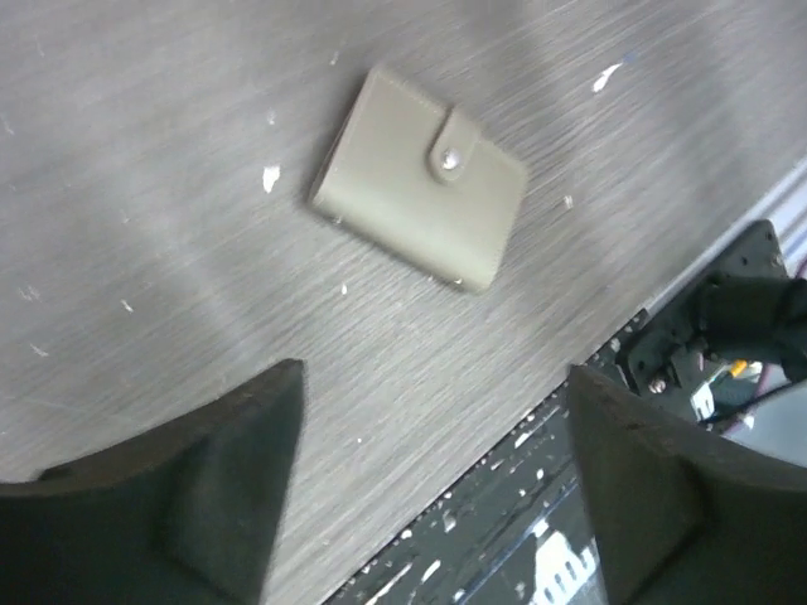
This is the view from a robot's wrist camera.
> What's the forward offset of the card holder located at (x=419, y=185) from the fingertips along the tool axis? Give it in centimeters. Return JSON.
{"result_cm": 14.0}
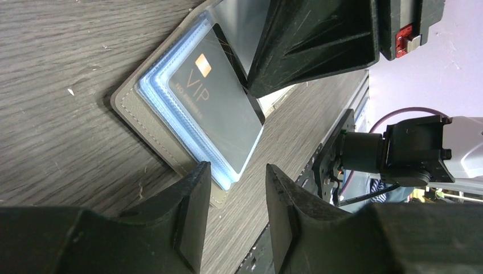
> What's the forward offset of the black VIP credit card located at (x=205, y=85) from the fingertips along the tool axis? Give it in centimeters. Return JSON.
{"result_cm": 3.1}
